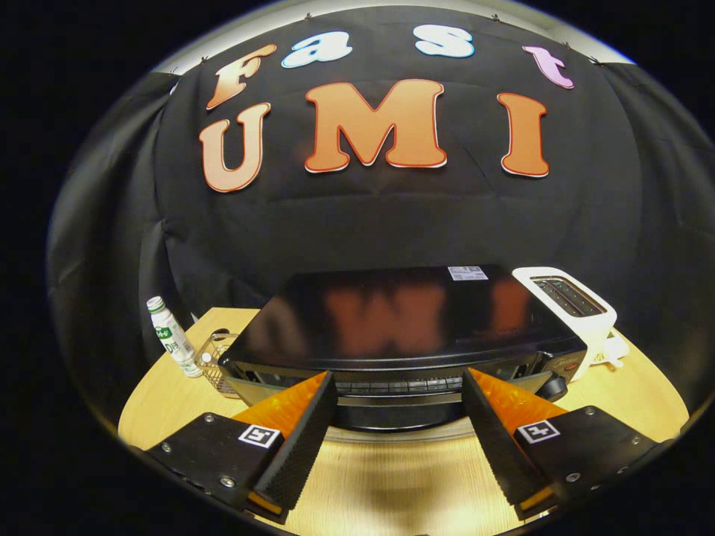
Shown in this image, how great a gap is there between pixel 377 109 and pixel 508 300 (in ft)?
1.841

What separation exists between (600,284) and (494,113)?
738mm

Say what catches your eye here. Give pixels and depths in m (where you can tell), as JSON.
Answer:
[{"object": "toaster oven", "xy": [395, 320], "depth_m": 0.208}, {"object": "white sticker", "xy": [467, 273], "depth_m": 0.285}, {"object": "square black-and-white marker", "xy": [260, 435], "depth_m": 0.065}, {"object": "bottle", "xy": [172, 336]}]

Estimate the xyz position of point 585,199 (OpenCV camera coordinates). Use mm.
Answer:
(659, -253, 455)

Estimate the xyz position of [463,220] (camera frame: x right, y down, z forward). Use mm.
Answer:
(262, -140, 562)

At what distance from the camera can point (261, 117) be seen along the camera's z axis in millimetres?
522

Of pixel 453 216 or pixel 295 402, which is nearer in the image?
pixel 295 402

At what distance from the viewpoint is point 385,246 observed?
2.043 ft

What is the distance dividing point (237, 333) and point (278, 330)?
392mm

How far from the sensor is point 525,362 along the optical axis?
0.141 meters

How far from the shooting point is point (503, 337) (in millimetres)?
162

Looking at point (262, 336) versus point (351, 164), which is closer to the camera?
point (262, 336)

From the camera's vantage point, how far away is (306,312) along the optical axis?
236mm

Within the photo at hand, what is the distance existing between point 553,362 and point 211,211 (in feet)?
2.973

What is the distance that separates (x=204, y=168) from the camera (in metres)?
0.625

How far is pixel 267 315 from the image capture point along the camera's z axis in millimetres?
236

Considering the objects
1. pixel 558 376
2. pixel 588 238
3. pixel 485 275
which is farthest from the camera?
pixel 588 238

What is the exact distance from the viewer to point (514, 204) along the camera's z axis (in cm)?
52.0
